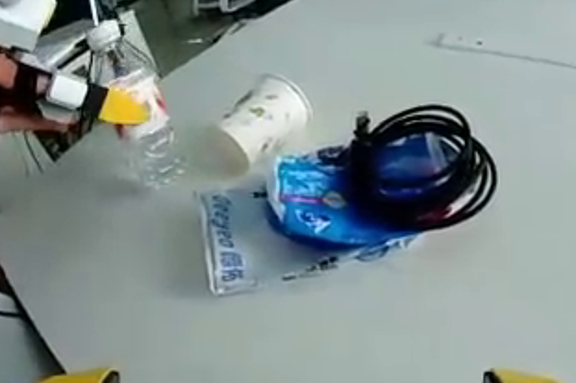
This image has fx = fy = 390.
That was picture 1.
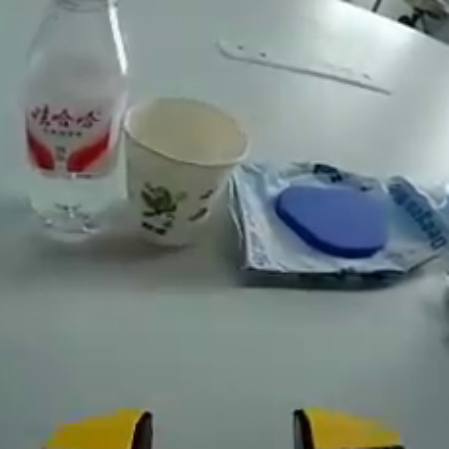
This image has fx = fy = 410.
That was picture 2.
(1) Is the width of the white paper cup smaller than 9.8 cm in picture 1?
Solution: yes
